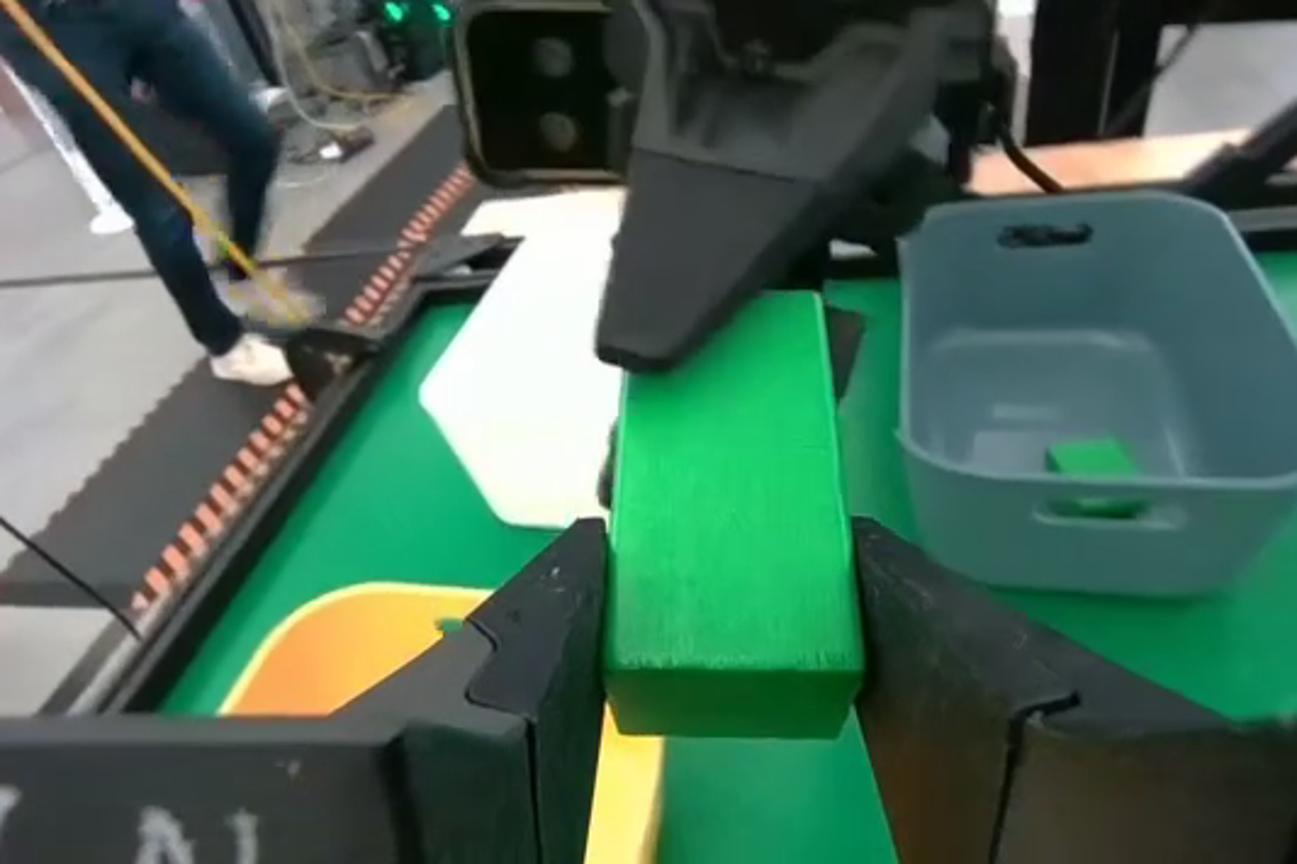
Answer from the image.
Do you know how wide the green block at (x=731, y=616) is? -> 2.8 centimeters
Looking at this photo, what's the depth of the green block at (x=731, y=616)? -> It's roughly 9.0 centimeters from the lens.
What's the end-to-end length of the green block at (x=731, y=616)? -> Probably 5.6 centimeters.
